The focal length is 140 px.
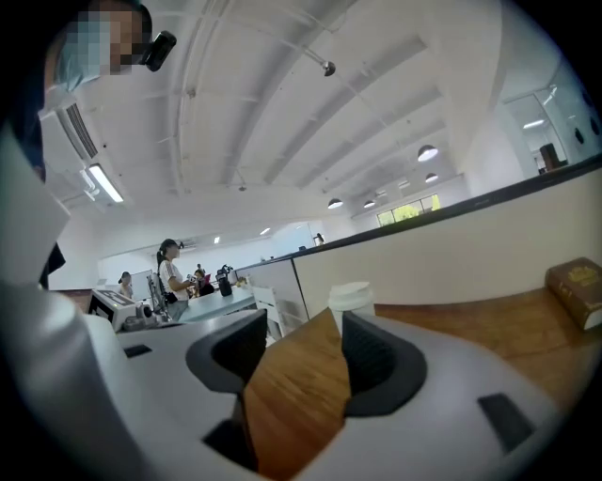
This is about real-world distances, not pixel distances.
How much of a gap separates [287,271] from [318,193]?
5.161 metres

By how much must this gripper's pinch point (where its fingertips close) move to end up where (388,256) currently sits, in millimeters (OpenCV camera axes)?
(307, -1, 346)

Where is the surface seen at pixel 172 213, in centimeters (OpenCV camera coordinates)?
(-358.8, -75.6, 305.5)

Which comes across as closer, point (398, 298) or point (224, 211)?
point (398, 298)

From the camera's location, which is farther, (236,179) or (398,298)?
(236,179)

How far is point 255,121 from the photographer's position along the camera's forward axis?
210.4 cm

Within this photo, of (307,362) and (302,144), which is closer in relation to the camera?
(307,362)

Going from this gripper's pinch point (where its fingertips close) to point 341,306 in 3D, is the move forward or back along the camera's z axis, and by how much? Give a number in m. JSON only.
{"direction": "forward", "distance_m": 0.117}

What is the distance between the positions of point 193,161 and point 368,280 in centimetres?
381.0

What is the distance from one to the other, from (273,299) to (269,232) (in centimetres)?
475.7

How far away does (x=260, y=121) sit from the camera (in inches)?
83.30

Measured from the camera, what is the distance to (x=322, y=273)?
71.5cm

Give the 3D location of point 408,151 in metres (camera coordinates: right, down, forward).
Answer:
(3.545, -3.014, 3.648)

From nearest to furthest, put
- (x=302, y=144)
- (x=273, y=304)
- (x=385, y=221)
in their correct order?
(x=273, y=304)
(x=302, y=144)
(x=385, y=221)

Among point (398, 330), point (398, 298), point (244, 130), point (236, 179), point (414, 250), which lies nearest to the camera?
point (398, 330)

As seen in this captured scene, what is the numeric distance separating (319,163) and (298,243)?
115.04 inches

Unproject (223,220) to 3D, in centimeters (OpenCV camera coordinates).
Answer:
(-235.7, -61.8, 385.3)

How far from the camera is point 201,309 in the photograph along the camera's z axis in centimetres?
104.6

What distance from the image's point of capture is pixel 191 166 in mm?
2484

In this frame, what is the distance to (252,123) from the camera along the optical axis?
85.14 inches

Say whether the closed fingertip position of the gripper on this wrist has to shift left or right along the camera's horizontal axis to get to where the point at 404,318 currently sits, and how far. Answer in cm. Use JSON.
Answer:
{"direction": "right", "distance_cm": 32.6}

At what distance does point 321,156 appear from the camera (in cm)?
393.4

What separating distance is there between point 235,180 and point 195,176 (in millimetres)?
1148

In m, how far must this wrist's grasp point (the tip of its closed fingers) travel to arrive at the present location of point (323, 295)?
0.688

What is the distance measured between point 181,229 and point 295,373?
14.701ft

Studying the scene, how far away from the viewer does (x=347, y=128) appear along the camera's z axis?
298.6 cm

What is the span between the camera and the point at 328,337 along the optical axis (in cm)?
39.6
